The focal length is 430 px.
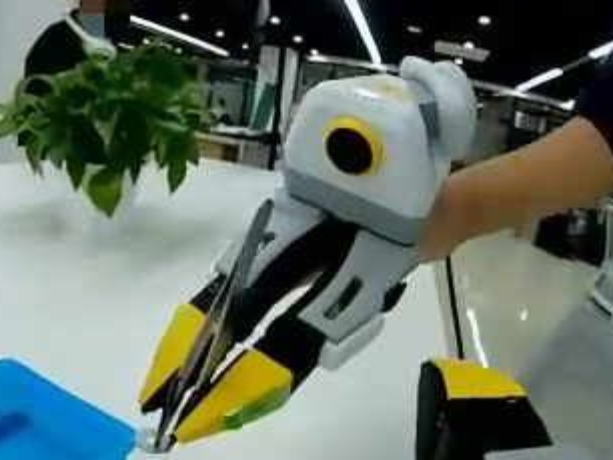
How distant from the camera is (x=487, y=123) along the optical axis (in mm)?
5487

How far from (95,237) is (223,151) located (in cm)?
227.2

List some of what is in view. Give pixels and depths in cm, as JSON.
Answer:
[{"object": "container", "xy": [63, 441], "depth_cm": 23.9}, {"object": "potted plant", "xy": [109, 123], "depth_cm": 52.4}, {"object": "tweezers", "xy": [207, 339], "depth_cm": 16.2}]

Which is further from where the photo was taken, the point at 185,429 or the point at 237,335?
the point at 237,335

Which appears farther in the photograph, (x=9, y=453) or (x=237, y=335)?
(x=9, y=453)

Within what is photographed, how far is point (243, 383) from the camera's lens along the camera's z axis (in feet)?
0.502

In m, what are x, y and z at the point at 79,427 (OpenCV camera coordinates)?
(-0.140, 0.138, 0.232)

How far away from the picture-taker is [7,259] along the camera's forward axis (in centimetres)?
48.5

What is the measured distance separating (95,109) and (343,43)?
5.494 meters

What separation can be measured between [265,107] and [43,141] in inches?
62.32

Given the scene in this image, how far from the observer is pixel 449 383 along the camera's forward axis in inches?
4.00

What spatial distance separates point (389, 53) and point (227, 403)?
5.876 m

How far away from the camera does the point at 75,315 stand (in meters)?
0.415

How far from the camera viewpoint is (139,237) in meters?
0.708

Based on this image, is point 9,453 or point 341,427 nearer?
point 9,453

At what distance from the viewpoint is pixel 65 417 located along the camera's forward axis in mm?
234

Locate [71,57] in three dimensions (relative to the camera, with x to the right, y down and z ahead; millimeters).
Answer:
(-835, -632, 1269)

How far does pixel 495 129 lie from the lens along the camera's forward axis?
5.476 metres
